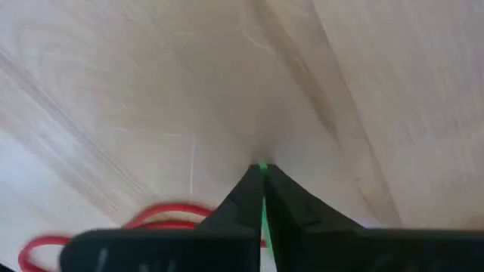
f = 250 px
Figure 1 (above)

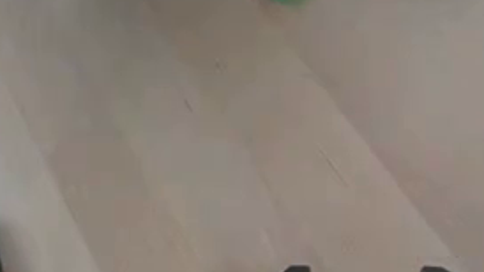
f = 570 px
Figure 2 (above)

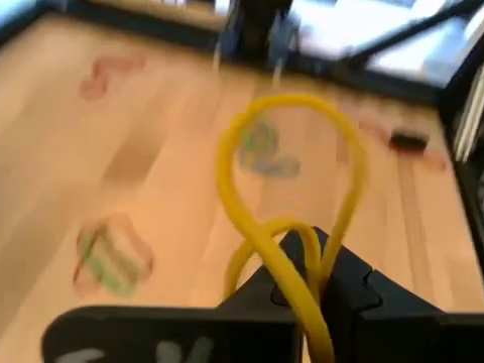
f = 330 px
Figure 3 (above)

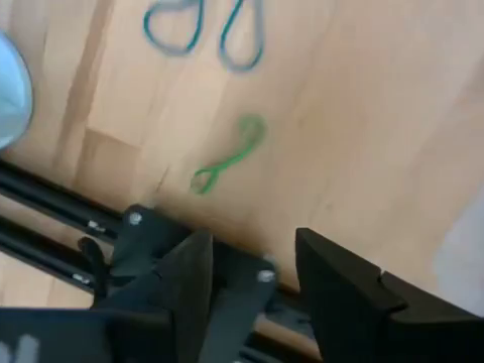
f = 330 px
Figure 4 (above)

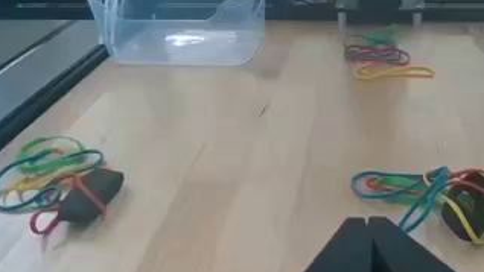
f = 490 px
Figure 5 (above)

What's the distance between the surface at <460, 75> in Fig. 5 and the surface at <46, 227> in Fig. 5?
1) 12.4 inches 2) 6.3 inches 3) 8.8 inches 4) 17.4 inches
4
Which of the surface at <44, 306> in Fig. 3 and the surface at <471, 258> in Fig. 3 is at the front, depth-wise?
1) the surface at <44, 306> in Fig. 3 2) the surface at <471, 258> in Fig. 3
1
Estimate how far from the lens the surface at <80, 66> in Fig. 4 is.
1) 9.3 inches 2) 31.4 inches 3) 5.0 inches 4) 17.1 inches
1
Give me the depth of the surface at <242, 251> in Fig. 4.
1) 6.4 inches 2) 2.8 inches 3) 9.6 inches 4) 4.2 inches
3
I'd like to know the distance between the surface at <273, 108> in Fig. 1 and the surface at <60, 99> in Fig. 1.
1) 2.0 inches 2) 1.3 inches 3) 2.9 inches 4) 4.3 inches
3
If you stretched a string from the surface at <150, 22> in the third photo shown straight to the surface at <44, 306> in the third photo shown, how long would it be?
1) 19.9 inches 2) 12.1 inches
1
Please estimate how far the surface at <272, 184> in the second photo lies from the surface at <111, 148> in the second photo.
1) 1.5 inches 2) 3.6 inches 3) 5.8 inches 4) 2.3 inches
2
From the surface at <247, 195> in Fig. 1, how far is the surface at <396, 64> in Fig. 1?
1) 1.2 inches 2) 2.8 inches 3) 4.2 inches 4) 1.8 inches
2
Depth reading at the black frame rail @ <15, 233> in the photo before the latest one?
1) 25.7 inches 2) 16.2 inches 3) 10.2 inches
3
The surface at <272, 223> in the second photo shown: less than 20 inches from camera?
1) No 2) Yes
2
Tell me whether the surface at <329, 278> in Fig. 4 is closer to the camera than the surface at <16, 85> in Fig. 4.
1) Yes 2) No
1
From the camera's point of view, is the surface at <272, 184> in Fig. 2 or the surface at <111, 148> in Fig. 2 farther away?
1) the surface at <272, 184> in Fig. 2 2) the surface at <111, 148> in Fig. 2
2
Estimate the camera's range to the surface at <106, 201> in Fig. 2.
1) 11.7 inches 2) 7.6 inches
1
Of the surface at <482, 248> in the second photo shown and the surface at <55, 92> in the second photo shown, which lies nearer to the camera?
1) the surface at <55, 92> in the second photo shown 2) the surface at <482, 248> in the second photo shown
2
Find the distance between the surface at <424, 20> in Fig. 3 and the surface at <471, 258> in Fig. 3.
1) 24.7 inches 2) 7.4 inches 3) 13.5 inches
3
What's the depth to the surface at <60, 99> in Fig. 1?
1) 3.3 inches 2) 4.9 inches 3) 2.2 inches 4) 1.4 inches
1
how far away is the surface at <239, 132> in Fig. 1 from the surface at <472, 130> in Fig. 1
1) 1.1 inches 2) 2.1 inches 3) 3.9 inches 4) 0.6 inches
3
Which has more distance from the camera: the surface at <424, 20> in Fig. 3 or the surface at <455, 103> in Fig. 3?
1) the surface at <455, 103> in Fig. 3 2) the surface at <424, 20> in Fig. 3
1
